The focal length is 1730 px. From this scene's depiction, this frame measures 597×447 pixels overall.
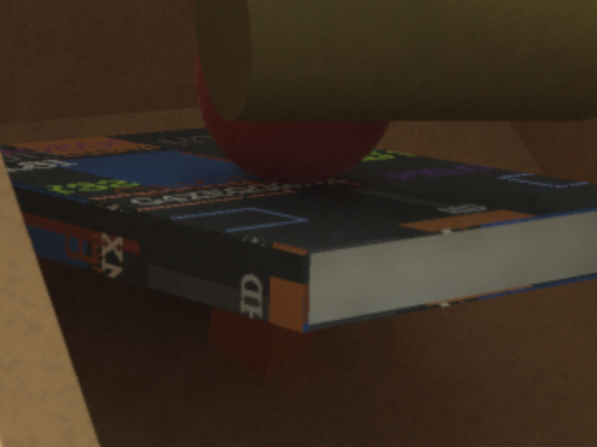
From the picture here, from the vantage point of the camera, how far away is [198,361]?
57.4 centimetres

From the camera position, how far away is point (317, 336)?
593 mm

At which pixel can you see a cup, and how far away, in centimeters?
(424,9), 42.6 centimeters

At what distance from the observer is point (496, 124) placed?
0.706 meters

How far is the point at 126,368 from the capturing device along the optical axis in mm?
567

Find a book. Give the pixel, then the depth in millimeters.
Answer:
(319, 231), 434 millimeters

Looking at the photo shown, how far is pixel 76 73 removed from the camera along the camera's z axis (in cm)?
65.3

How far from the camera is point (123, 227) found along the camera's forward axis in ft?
1.525
